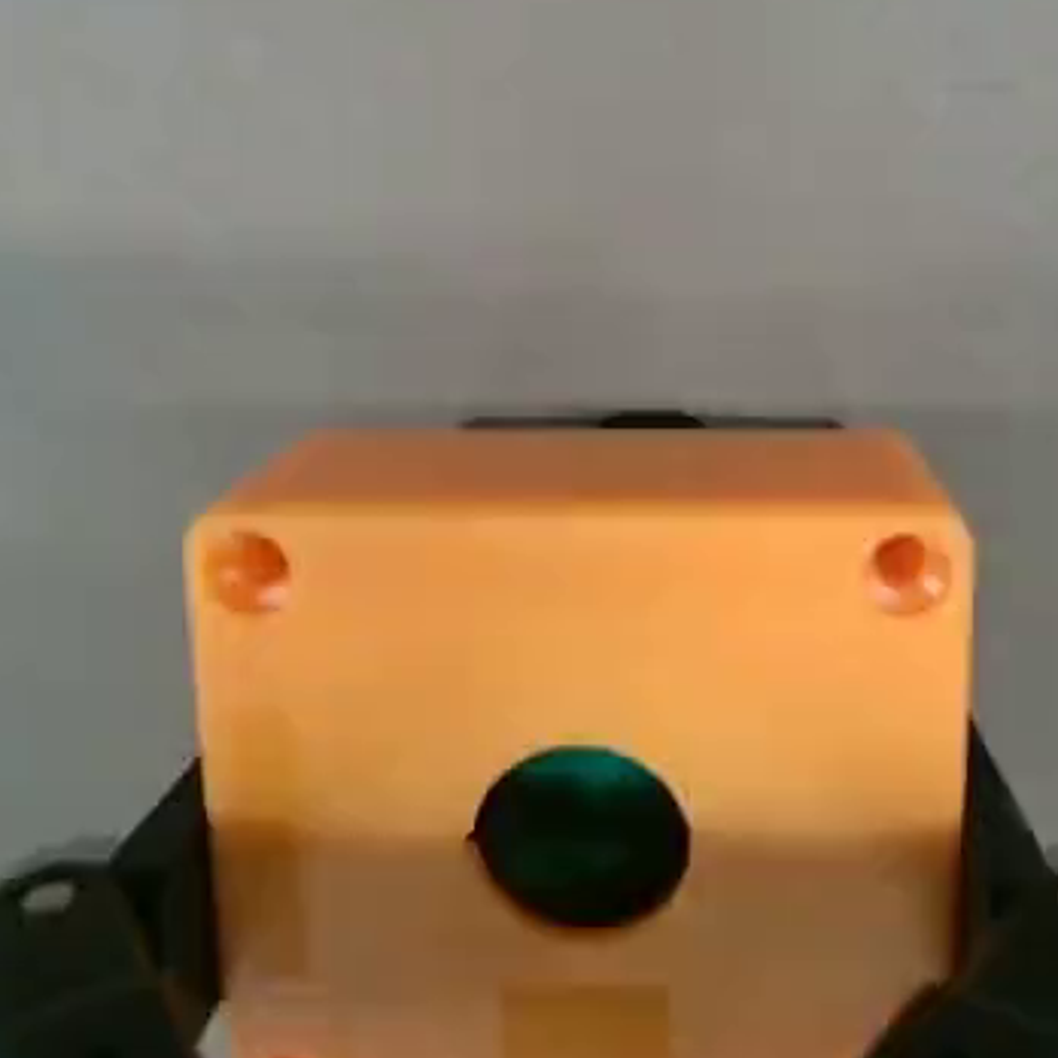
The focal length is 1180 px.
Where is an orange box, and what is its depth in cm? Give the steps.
Pixel: (734, 609)
Opposite edges: (205, 750), (965, 750)
Size in pixels = 965 − 205 = 760 px
Actual size ≈ 7.5 cm
Depth = focal length × actual size / size in pixels = 1180 × 7.5 / 760 = 11.6 cm
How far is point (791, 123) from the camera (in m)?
0.20
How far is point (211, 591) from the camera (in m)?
0.12
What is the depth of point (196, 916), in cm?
11.3
